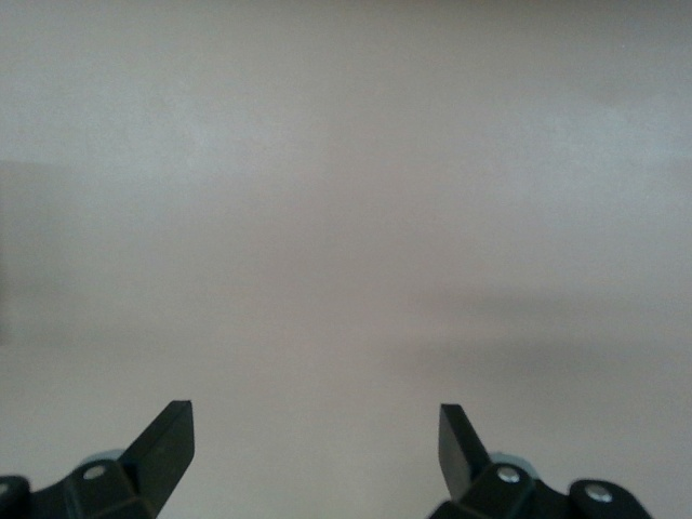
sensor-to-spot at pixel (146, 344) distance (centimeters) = 58.0
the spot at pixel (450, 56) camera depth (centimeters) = 52.4
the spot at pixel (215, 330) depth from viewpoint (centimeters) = 57.6
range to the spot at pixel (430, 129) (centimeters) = 53.6
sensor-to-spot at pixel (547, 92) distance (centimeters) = 52.9
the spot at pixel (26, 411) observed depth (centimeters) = 59.5
